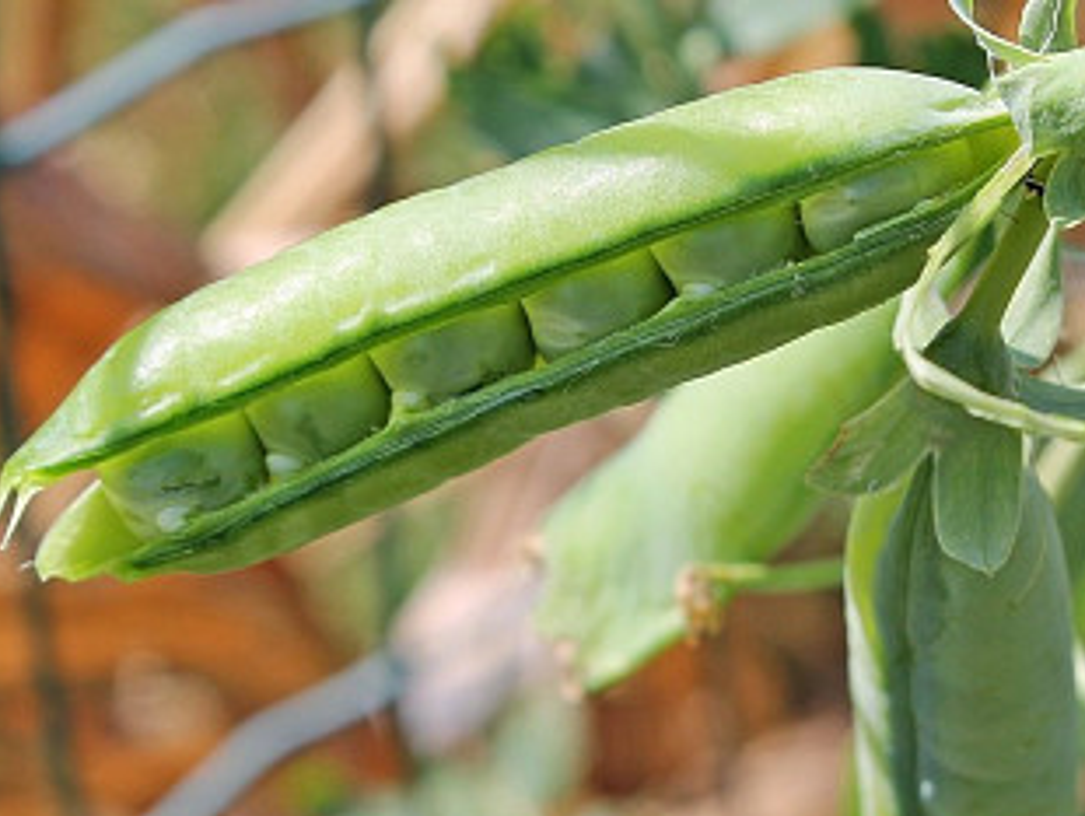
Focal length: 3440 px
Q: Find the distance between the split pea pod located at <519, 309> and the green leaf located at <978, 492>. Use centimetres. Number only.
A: 3.3
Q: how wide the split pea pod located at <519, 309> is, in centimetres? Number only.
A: 1.7
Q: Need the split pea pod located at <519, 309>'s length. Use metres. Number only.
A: 0.071
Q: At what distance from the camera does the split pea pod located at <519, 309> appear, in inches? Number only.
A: 9.0
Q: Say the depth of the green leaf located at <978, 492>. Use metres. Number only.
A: 0.229
